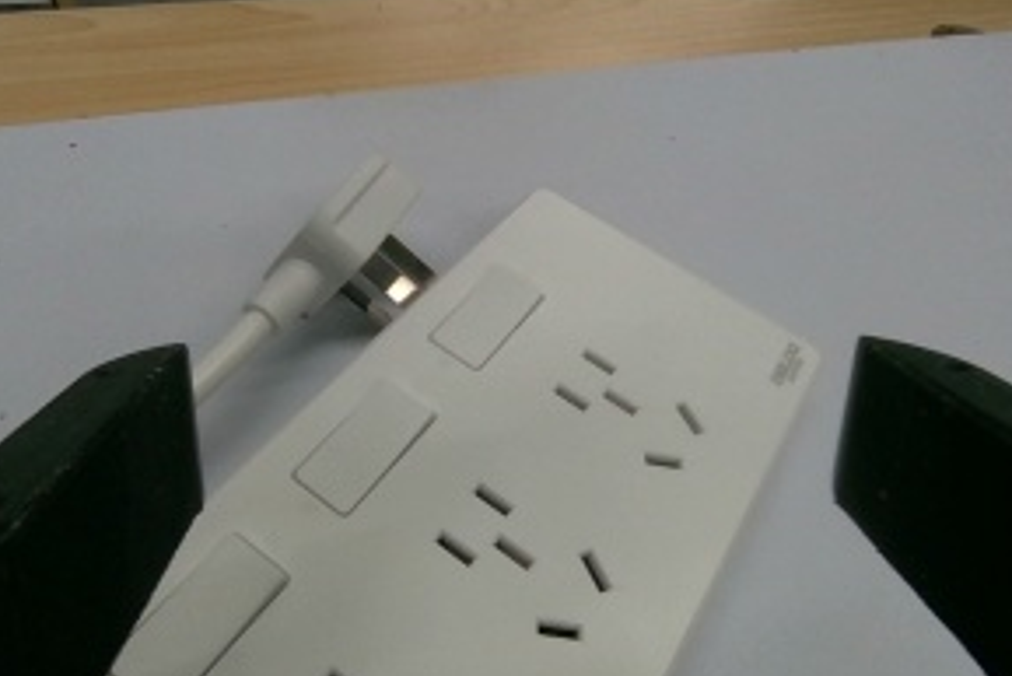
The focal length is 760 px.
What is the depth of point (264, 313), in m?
0.171
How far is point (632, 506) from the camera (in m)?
0.153
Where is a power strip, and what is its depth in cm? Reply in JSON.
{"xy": [439, 576], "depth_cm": 13.8}
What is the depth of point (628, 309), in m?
0.184
